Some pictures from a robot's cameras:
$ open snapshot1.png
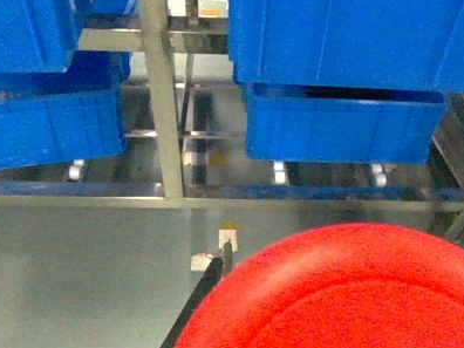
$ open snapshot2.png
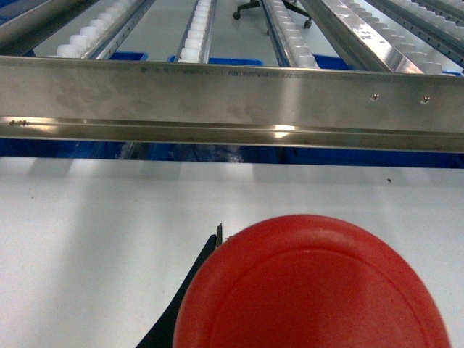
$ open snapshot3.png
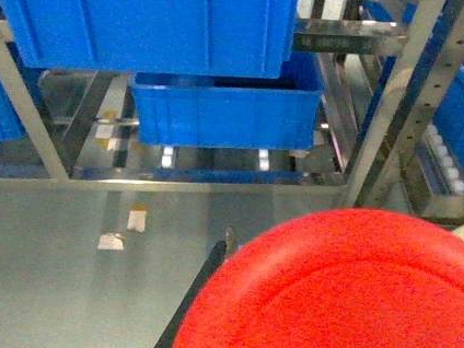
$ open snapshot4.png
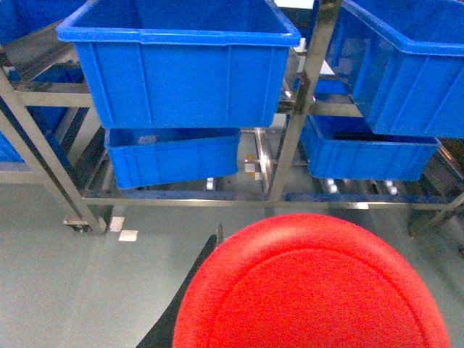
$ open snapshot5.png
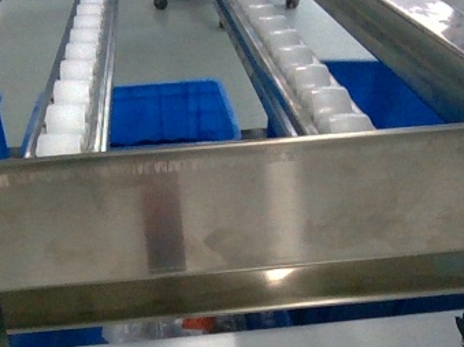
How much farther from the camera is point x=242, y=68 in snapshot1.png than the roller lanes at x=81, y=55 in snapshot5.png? 14.3cm
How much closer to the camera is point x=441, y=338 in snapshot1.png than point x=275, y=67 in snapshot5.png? 31.0cm
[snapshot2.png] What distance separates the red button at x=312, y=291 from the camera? 6.3cm
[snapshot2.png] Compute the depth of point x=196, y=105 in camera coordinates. 30.1cm
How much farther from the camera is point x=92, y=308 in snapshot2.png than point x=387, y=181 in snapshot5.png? 7.0cm
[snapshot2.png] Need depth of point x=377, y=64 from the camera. 35.3cm
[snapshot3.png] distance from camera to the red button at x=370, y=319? 8.6cm
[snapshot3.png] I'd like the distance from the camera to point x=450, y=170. 94.5cm
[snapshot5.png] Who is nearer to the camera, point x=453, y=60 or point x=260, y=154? point x=260, y=154
